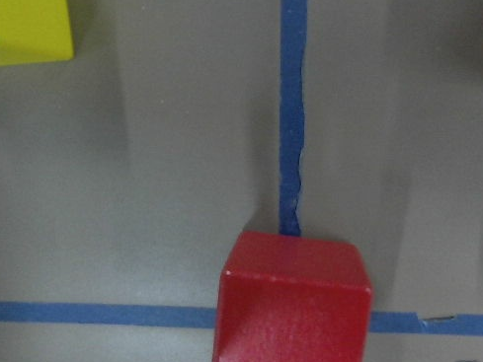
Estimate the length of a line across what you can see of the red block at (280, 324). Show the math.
Real span ≈ 4.8 cm
Edge pixels: (218, 316), (366, 335)
Span in pixels = √((366 - 218)² + (335 - 316)²) = 149 px
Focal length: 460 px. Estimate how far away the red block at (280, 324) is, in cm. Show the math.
Distance from the camera = focal length × real span / span in pixels = 460 × 4.8 / 149 = 14.8 cm
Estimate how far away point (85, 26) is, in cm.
17.9
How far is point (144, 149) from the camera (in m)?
0.19
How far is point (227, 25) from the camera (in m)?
0.18
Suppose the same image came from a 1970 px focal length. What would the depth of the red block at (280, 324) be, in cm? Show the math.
Distance from the camera = focal length × real span / span in pixels = 1970 × 4.8 / 149 = 63.5 cm
